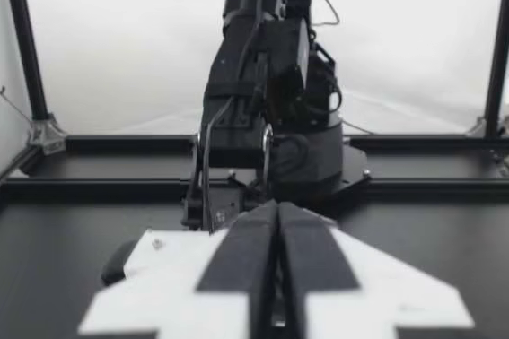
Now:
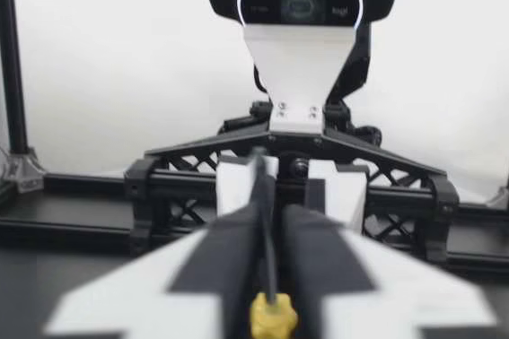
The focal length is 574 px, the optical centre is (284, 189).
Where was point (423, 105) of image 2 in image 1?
[404, 46]
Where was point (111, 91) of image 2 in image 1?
[117, 55]
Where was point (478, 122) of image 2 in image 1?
[456, 59]
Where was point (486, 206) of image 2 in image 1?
[465, 136]
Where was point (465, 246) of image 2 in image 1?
[449, 172]
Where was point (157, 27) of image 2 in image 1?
out of view
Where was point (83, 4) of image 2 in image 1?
out of view
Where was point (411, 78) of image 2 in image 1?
[392, 22]
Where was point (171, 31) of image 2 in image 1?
out of view
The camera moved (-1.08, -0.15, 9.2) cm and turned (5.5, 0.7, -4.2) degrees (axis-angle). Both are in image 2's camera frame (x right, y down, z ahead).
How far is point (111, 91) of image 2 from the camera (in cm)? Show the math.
In image 1: (117, 55)
Lens distortion: small
Corrected for the turn = (117, 55) rotated by (-5.5, -0.7, 4.2) degrees = (121, 100)
Parallax in x = 121 - 111 = 10 px
Pixels from centre = 121 - 284 = -163 px
Depth = (focal length * move right - pixels from centre * move ahead) / parallax = (574 * (-1.08) - (-163) * 9.2) / 10 = (-619.92 - (-1499.6)) / 10 = 879.68 / 10 = 88.0 cm
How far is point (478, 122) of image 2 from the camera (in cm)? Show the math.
In image 1: (456, 59)
Lens distortion: small
Corrected for the turn = (456, 59) rotated by (-5.5, -0.7, 4.2) degrees = (453, 129)
Parallax in x = 453 - 478 = -25 px
Pixels from centre = 453 - 284 = 169 px
Depth = (focal length * move right - pixels from centre * move ahead) / parallax = (574 * (-1.08) - 169 * 9.2) / (-25) = (-619.92 - 1554.8) / (-25) = -2174.72 / (-25) = 87.0 cm
